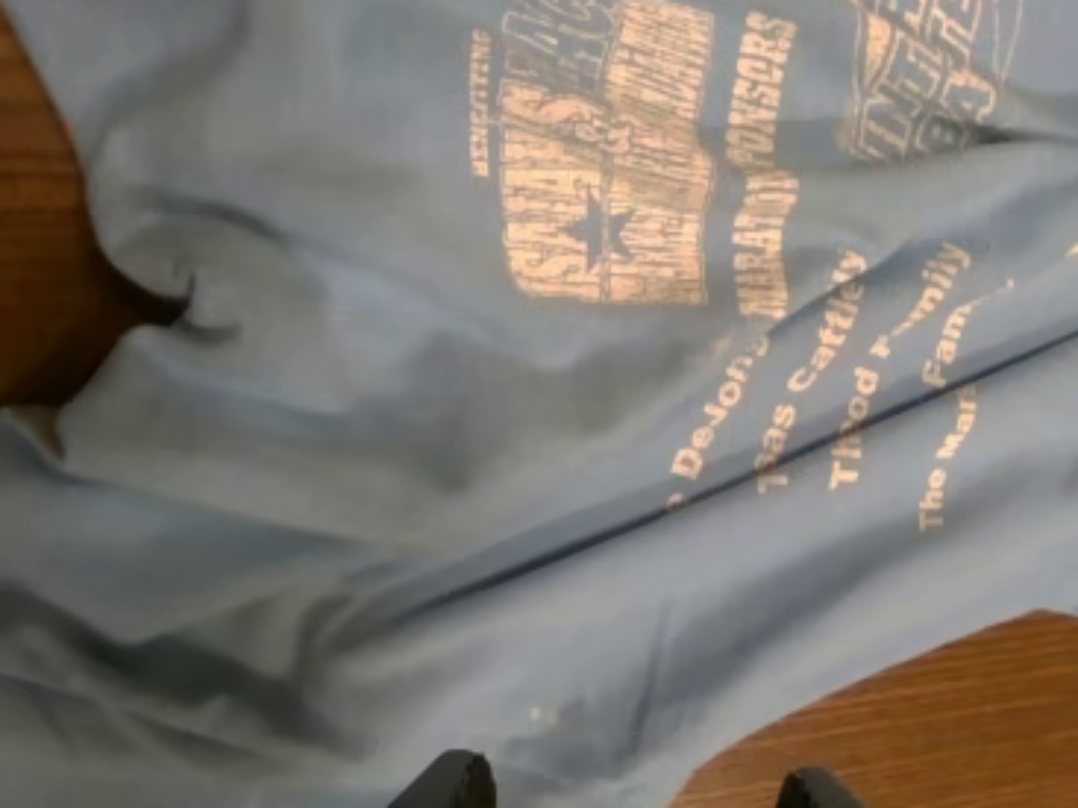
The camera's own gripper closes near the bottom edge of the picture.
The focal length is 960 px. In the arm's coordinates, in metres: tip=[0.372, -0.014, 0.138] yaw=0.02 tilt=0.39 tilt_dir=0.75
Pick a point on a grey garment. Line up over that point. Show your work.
Grey garment: at (829, 298)
Going straight down, the gripper lands at: (460, 486)
Offset right in the image ≈ 0.098 m
Offset up in the image ≈ 0.045 m
Image right, in the arm's axes = (cos(yaw), sin(yaw)) = (cos(0.02), sin(0.02)) = (1.000, 0.020)
Image up, in the arm's axes = (-sin(yaw), cos(yaw)) = (-0.020, 1.000)
Move = offset right × image right + offset up × image up = 0.098 × (1.000, 0.020) + 0.045 × (-0.020, 1.000) = (0.097, 0.047) m
New position = tip + move = (0.372, -0.014) + (0.097, 0.047) = (0.469, 0.033) m
Length of the move = √(0.097² + 0.047²) = 0.108 m
Lined up before the move (within 0.02 m)? 0.108 ≥ 0.02, so no
